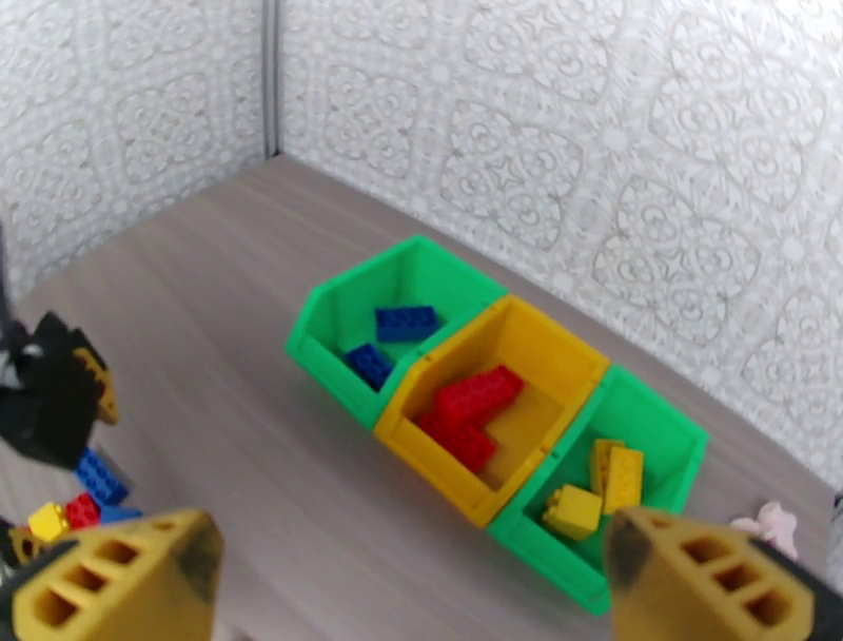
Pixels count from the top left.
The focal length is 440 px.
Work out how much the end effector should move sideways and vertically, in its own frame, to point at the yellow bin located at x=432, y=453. Move the gripper 0.01 metres right and 0.15 metres down.
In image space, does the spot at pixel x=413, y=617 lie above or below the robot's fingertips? The spot at pixel x=413, y=617 appears below the robot's fingertips in the photo.
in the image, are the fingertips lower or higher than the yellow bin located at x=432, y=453 In the image, the fingertips appear lower than the yellow bin located at x=432, y=453.
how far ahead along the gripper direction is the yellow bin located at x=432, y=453 0.19 metres ahead.
